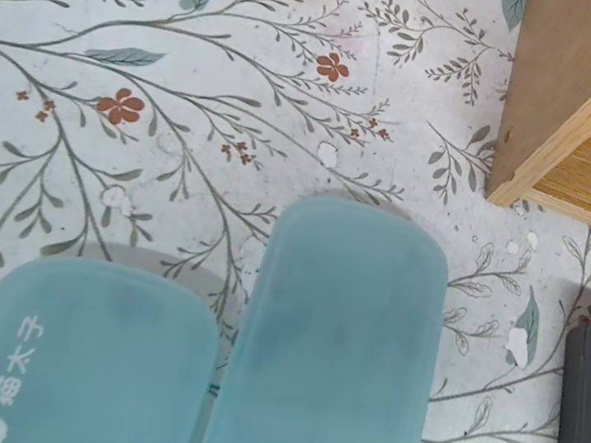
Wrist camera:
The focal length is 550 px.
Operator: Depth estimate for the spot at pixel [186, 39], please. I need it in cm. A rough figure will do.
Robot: 26 centimetres
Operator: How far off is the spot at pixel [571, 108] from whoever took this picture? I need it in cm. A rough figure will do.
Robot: 17 centimetres
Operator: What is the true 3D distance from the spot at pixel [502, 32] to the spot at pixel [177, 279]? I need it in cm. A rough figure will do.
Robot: 19 centimetres
